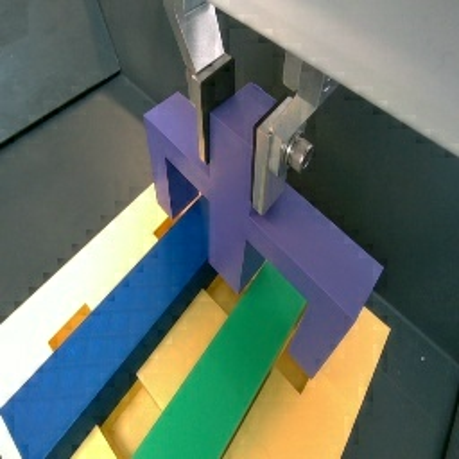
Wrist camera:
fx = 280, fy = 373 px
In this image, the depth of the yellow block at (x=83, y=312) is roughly 22.3 centimetres.
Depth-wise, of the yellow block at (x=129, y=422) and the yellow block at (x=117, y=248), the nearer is the yellow block at (x=129, y=422).
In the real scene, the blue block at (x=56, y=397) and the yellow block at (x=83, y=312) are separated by 6.4 centimetres, point to point.
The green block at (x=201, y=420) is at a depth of 16.3 centimetres.
